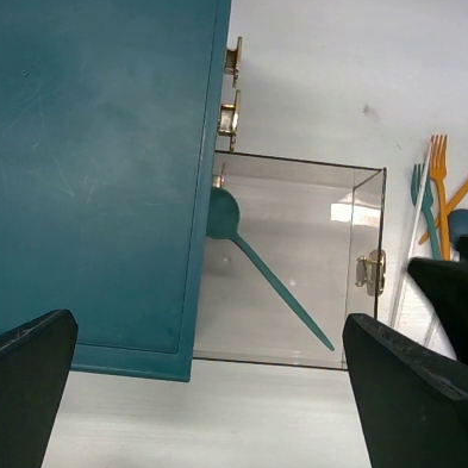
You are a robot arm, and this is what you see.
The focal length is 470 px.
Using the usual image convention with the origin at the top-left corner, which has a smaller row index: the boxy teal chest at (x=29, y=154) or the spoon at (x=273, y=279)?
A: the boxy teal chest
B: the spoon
A
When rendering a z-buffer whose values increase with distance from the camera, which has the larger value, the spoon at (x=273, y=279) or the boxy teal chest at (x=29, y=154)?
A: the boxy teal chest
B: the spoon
B
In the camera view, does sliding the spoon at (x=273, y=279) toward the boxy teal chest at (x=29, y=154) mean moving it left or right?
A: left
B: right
A
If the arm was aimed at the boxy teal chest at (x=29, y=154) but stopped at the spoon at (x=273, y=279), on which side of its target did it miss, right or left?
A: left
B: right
B
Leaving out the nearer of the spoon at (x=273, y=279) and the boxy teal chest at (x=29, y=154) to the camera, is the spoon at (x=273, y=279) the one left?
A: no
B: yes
B
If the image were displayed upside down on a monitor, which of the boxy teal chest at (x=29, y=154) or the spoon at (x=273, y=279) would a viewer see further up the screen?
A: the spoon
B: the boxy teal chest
A
